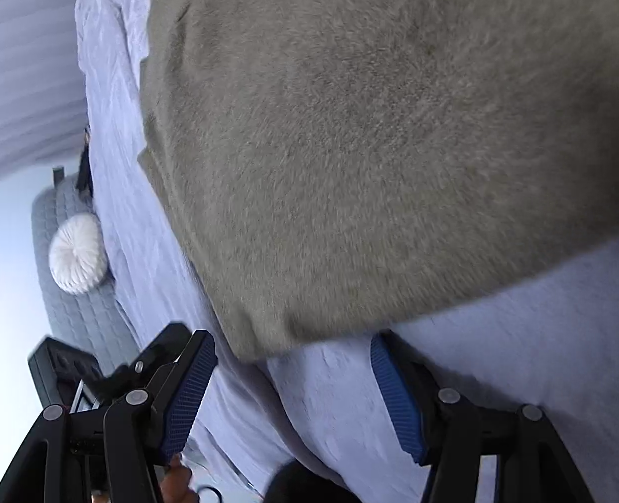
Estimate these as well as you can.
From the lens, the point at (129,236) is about 51.7 cm away.
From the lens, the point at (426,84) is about 7.0 cm away.
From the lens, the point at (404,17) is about 6.5 cm away.
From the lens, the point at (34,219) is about 130.0 cm away.
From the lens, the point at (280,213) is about 13.1 cm away.
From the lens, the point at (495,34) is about 4.9 cm away.
